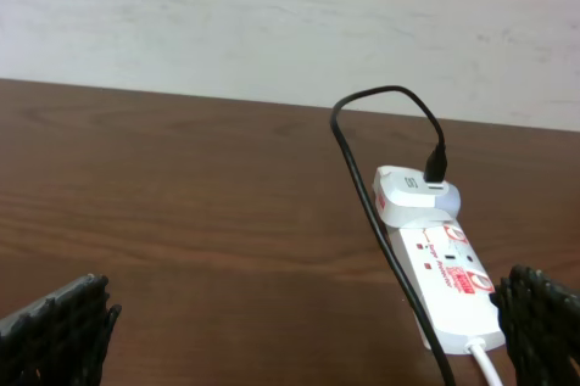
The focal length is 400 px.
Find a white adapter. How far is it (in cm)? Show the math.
Position in the image: (417, 205)
Edges: (404, 168), (477, 348)
Size in the image = sqrt((477 - 404)**2 + (348 - 168)**2) = 194 px
True size ~ 15.9 cm
Depth = focal length * true size / size in the image = 400 * 15.9 / 194 = 32.8 cm
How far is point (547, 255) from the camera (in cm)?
38.1
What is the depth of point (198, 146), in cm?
47.7
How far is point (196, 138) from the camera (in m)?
0.495
